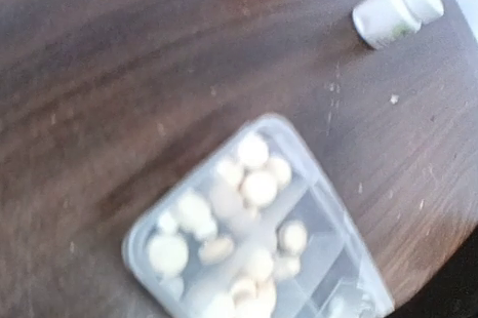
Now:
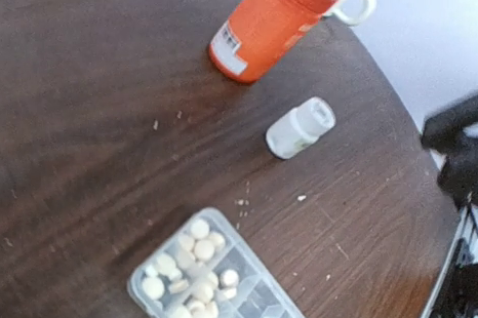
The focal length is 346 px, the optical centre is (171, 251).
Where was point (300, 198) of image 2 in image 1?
[393, 99]
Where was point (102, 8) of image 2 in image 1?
out of view
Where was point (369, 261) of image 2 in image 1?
[455, 193]
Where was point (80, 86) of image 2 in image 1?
out of view
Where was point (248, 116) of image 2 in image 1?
out of view
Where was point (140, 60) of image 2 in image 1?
out of view
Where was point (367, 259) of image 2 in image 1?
[454, 190]
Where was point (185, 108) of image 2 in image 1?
out of view
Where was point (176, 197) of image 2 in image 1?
[250, 63]
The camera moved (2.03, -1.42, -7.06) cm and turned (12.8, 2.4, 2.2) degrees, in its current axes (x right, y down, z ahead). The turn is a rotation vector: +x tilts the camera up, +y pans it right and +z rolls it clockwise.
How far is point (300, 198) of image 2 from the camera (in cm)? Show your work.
Same point in image 1: (393, 99)
Lens distortion: too large to triangulate
Estimated depth ≈ 25.3 cm
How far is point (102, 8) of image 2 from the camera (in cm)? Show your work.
Same point in image 1: out of view, so can't triangulate
Estimated depth ≈ 22.2 cm
